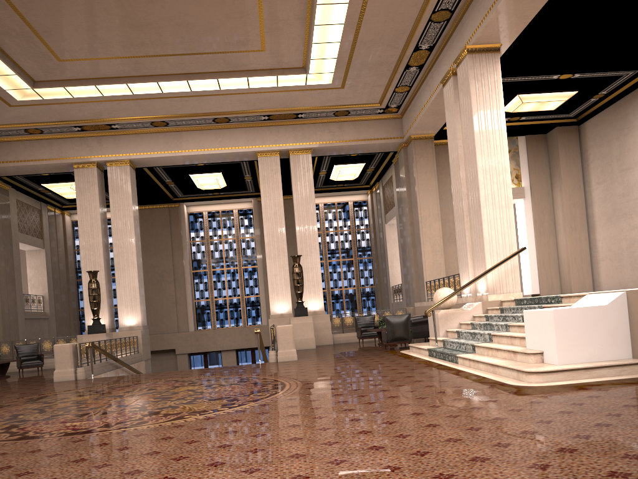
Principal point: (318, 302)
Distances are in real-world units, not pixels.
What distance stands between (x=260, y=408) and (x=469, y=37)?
374 inches

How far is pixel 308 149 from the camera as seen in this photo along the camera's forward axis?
58.3 ft

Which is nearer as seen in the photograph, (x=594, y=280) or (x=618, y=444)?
(x=618, y=444)

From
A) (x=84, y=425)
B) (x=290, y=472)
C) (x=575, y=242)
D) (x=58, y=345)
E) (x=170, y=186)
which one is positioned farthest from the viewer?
(x=170, y=186)

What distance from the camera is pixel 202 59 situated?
13.5 meters

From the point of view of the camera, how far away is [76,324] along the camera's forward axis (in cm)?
2404

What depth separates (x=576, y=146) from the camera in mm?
17681

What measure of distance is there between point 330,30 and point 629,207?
9764 millimetres

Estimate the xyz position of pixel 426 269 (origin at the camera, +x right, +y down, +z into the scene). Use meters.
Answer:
(3.37, -1.03, 17.24)

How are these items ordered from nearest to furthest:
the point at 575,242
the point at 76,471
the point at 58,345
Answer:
the point at 76,471 → the point at 58,345 → the point at 575,242

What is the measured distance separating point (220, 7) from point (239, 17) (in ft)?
1.72

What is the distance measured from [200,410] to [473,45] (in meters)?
9.61

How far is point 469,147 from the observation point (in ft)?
39.0

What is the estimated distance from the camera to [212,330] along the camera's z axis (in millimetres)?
23749

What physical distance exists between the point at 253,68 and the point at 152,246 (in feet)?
38.8

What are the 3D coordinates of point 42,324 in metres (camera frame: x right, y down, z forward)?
(-10.69, 0.83, 21.19)

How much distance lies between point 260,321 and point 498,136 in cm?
1540

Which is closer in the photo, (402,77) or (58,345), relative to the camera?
(58,345)

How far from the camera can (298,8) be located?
37.9 feet

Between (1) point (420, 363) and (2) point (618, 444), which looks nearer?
(2) point (618, 444)

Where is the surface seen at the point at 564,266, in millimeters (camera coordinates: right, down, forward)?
(7999, -1169, 17865)

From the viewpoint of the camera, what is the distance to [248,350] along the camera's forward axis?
79.7 feet

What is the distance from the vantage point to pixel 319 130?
17.7 metres
